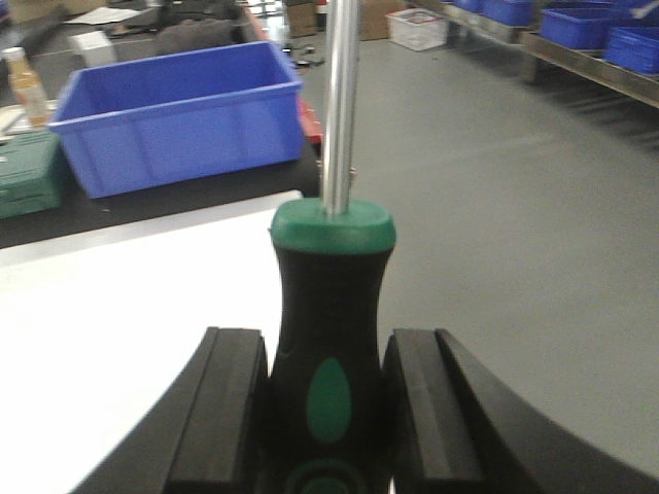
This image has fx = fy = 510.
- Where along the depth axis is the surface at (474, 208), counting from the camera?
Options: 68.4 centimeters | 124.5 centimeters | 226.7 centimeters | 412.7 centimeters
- 226.7 centimeters
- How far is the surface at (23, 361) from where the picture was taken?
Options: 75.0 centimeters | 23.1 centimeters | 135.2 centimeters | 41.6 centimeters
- 75.0 centimeters
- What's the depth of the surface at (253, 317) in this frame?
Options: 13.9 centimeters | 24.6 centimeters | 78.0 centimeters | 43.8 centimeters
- 78.0 centimeters
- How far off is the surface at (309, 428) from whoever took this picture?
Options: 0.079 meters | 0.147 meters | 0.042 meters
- 0.079 meters
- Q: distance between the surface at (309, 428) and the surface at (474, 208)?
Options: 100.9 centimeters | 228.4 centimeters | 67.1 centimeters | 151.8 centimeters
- 228.4 centimeters
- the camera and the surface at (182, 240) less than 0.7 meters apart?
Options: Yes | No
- No
